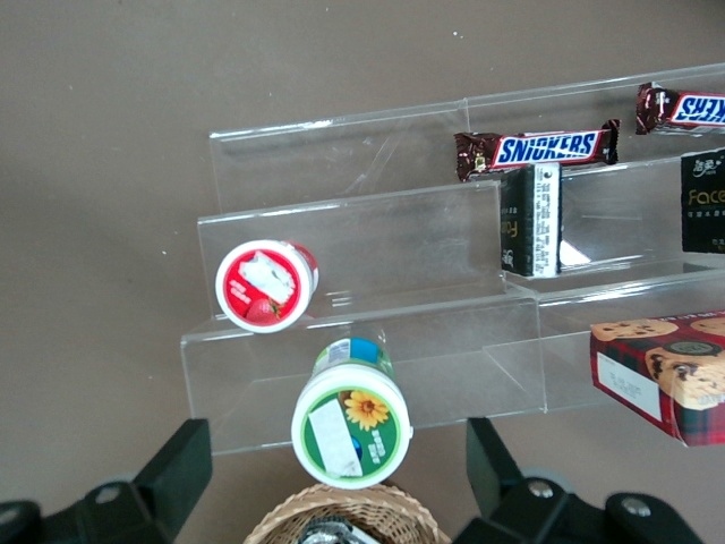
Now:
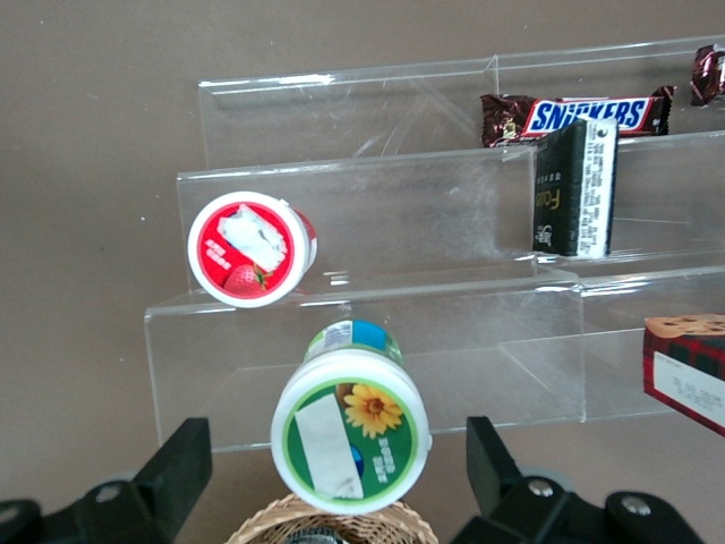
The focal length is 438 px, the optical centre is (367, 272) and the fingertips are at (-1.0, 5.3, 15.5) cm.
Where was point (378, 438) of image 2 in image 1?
[371, 430]
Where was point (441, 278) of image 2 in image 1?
[424, 297]
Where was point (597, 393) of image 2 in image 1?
[555, 388]
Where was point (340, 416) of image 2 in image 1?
[342, 415]
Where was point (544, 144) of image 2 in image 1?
[505, 181]
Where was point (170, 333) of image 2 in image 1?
[202, 355]
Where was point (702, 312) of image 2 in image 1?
[637, 317]
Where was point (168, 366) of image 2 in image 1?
[201, 382]
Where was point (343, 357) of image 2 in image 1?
[343, 371]
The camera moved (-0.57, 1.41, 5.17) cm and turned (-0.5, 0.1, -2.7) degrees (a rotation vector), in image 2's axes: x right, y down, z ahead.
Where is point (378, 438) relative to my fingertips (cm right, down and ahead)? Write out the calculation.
Same point in image 1: (371, 430)
Lens distortion: small
Corrected for the turn = (371, 430) rotated by (0.5, -0.1, 2.7) degrees = (363, 426)
Shift in x = 363 − 378 = -15 px
Pixels from centre = 363 − 367 = -4 px
Depth = (focal length × move right − pixels from centre × move ahead) / shift = (438 × (-0.57) − (-4) × 5.17) / (-15) = (-249.66 − (-20.68)) / (-15) = -228.98 / (-15) = 15.3 cm
Right of the camera = (x − centre x) × depth / focal length = (378 − 367) × 15.3 / 438 = 0.4 cm
Down from the camera = (y − centre y) × depth / focal length = (438 − 272) × 15.3 / 438 = 5.8 cm
From the fingertips = (right, down, depth) − fingertips = (0.4, 5.8, 15.3) − (-1.0, 5.3, 15.5) = (1.4, 0.5, -0.2) cm
Would closing now pinch that exact spot? yes
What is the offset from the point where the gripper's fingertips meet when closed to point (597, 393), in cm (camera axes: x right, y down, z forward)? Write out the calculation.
Same point in image 1: (555, 388)
Lens distortion: small
Corrected for the turn = (555, 388) rotated by (0.5, -0.1, 2.7) degrees = (548, 393)
Shift in x = 548 − 597 = -49 px
Pixels from centre = 548 − 367 = 181 px
Depth = (focal length × move right − pixels from centre × move ahead) / shift = (438 × (-0.57) − 181 × 5.17) / (-49) = (-249.66 − 935.77) / (-49) = -1185.43 / (-49) = 24.2 cm
Right of the camera ≈ 12.8 cm
Down from the camera ≈ 6.8 cm
From the fingertips = (right, down, depth) − fingertips = (12.8, 6.8, 24.2) − (-1.0, 5.3, 15.5) = (13.8, 1.5, 8.7) cm
Would closing now pinch that exact spot? no
